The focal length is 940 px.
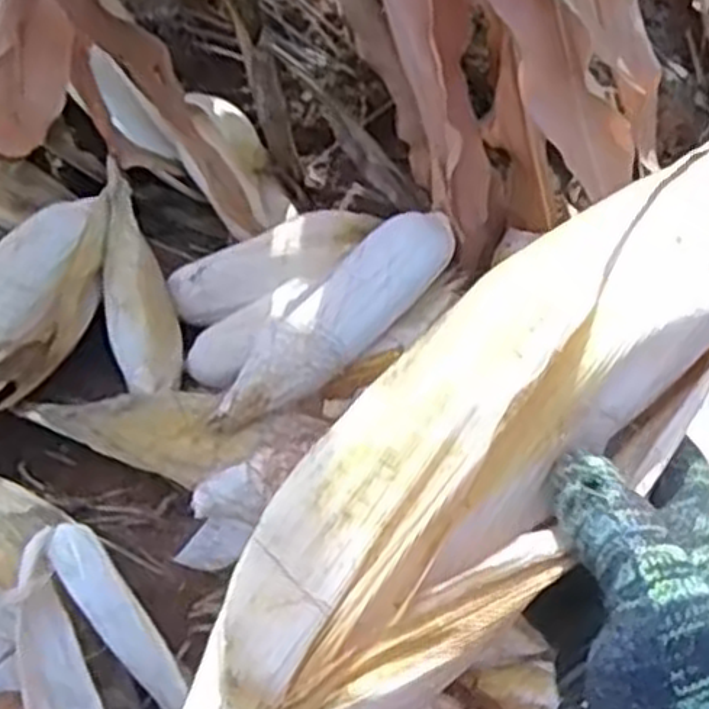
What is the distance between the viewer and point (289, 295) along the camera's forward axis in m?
0.85

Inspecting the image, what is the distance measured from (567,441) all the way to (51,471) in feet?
2.25

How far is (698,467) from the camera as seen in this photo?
29.6 centimetres

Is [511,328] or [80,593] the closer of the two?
[511,328]

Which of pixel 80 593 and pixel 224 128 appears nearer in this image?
pixel 80 593

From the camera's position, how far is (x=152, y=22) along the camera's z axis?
1.16 m

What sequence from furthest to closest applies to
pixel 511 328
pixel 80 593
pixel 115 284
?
pixel 115 284, pixel 80 593, pixel 511 328

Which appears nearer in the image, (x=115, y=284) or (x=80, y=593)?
(x=80, y=593)

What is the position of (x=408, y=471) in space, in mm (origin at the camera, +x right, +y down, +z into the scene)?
(17, 36, 284)

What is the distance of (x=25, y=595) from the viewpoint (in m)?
0.71

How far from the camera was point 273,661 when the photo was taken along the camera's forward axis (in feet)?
0.95

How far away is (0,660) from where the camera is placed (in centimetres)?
73.9

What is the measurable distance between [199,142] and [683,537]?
0.74 meters

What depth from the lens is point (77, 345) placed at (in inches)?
35.68

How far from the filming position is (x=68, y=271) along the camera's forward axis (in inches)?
35.92

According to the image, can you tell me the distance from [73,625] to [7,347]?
0.26 metres

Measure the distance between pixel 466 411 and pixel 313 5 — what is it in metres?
0.97

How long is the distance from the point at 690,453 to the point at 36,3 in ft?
2.34

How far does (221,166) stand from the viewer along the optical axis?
93.9 centimetres

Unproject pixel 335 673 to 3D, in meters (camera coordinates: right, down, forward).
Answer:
(-0.005, 0.098, 0.285)

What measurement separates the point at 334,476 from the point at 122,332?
2.152ft

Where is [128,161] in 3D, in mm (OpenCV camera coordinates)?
(-226, -196, 1053)

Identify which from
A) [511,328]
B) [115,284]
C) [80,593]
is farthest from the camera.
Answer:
[115,284]
